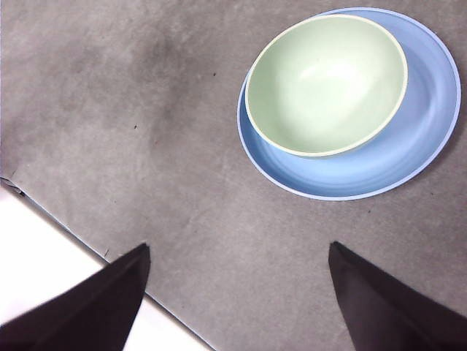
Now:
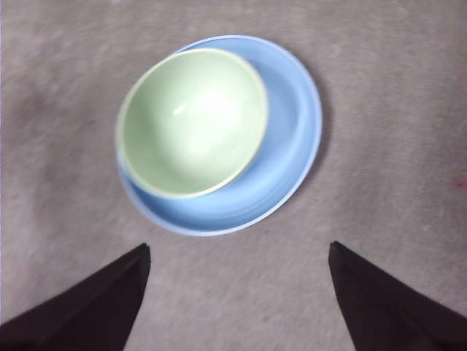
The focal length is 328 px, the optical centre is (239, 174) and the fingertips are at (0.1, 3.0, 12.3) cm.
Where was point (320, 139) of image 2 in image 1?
[452, 132]
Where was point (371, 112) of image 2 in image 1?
out of view
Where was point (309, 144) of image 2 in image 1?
[439, 133]
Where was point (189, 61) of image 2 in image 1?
[327, 26]
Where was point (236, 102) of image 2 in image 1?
[366, 75]
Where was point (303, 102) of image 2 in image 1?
[439, 88]
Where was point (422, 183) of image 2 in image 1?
out of view
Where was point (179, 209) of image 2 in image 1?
[283, 169]
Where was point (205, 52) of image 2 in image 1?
[348, 18]
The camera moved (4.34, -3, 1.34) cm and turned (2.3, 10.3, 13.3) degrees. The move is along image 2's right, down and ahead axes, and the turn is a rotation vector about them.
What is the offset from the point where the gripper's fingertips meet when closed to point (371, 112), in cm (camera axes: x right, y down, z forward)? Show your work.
Same point in image 1: out of view, so can't triangulate
Depth by eye ~ 30.9 cm
Right of the camera = (x - centre x) * depth / focal length = (371 - 239) * 30.9 / 328 = 12.4 cm
Down from the camera = (y - centre y) * depth / focal length = (112 - 174) * 30.9 / 328 = -5.8 cm
Offset = (right, down, depth) - fingertips = (12.4, -5.8, 30.9) - (0.1, 3.0, 12.3) = (12.3, -8.8, 18.6) cm
Would the fingertips close on that exact spot? no
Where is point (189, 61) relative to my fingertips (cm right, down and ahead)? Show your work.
Same point in image 1: (327, 26)
Lens distortion: small
With the camera's turn undone = (327, 26) rotated by (-2.3, -10.3, -13.3) degrees = (233, 36)
Disparity in x = 233 - 189 = 44 px
Pixels from centre = 233 - 239 = -6 px
Depth = (focal length * move right - pixels from centre * move ahead) / disparity = (328 * 4.34 - (-6) * 1.34) / 44 = (1423.52 - (-8.04)) / 44 = 1431.56 / 44 = 32.5 cm
Right of the camera = (x - centre x) * depth / focal length = (189 - 239) * 32.5 / 328 = -5.0 cm
Down from the camera = (y - centre y) * depth / focal length = (61 - 174) * 32.5 / 328 = -11.2 cm
Offset = (right, down, depth) - fingertips = (-5.0, -11.2, 32.5) - (0.1, 3.0, 12.3) = (-5.1, -14.2, 20.2) cm
Would the fingertips close on that exact spot? no
